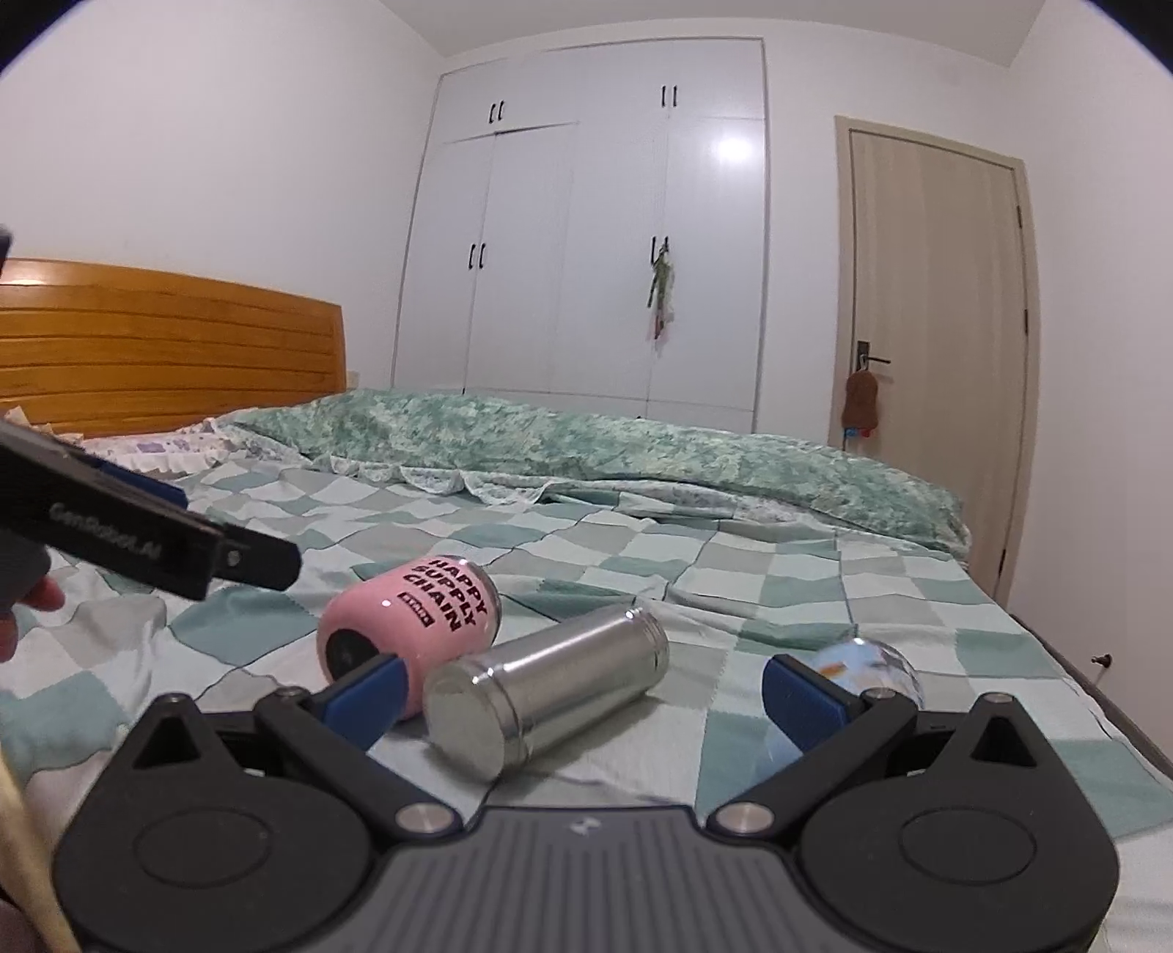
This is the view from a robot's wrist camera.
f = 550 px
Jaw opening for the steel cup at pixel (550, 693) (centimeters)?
5.9 centimeters.

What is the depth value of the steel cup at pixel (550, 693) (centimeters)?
26.1 centimeters.

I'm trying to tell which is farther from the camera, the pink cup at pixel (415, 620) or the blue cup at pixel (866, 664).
The pink cup.

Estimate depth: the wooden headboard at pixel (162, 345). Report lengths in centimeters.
122.9 centimeters.

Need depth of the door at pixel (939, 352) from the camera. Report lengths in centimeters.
178.8 centimeters.

